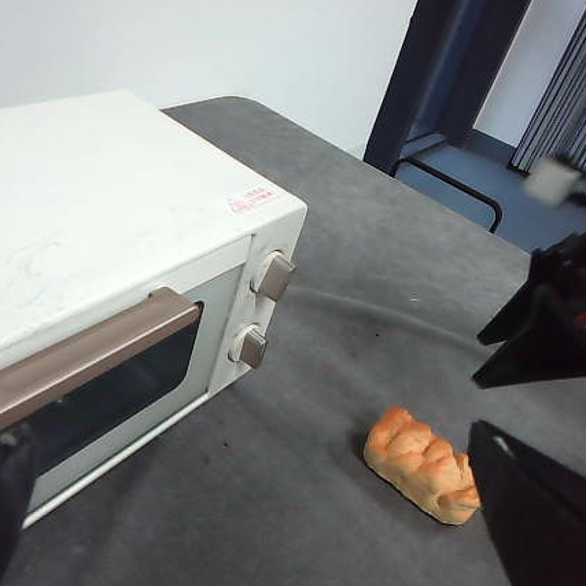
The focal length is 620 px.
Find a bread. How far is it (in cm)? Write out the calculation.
Location: (419, 463)
Endpoints: (403, 495), (446, 441)
Apparent size = √((446 - 403)² + (495 - 441)²) = 69 px
Real size ≈ 5.8 cm
Depth = focal length · real size / apparent size = 620 · 5.8 / 69 = 52.1 cm
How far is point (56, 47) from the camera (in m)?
0.811
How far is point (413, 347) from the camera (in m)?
0.704
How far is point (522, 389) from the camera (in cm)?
69.4
